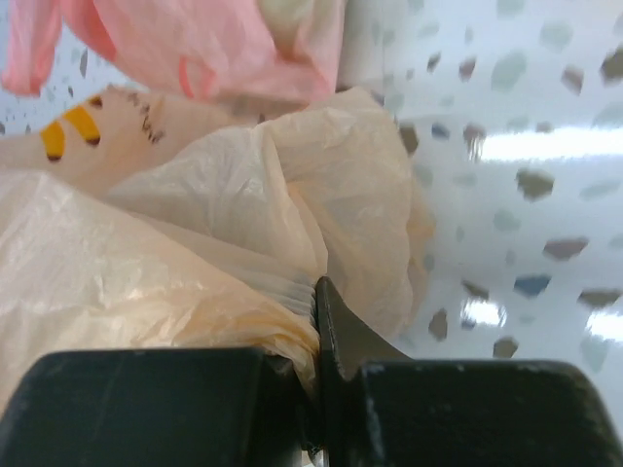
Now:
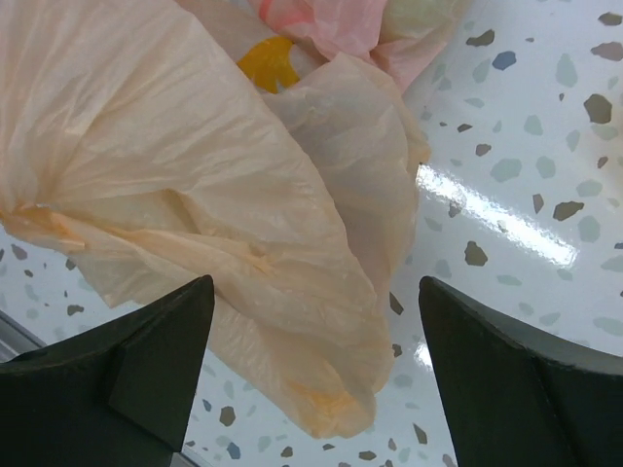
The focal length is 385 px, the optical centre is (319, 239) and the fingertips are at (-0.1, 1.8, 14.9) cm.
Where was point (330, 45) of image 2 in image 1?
[230, 78]
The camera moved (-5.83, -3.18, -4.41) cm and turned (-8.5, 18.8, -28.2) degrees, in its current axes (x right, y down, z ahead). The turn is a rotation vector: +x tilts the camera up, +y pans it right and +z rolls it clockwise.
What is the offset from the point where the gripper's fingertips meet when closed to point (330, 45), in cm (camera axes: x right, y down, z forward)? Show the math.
Same point in image 1: (230, 78)
Lens distortion: small
Without the rotation = (230, 78) rotated by (8.5, -18.8, 28.2) degrees = (198, -77)
Parallax in x = 198 - 330 = -132 px
Pixels from centre = 198 - 319 = -121 px
Depth = (focal length · move right - pixels from centre · move ahead) / parallax = (385 · (-5.83) - (-121) · (-4.41)) / (-132) = (-2244.55 - 533.61) / (-132) = -2778.16 / (-132) = 21.0 cm
Right of the camera = (x - centre x) · depth / focal length = (330 - 319) · 21.0 / 385 = 0.6 cm
Down from the camera = (y - centre y) · depth / focal length = (45 - 239) · 21.0 / 385 = -10.6 cm
Offset = (right, down, depth) - fingertips = (0.6, -10.6, 21.0) - (-0.1, 1.8, 14.9) = (0.7, -12.4, 6.1) cm
Between the fingers? no
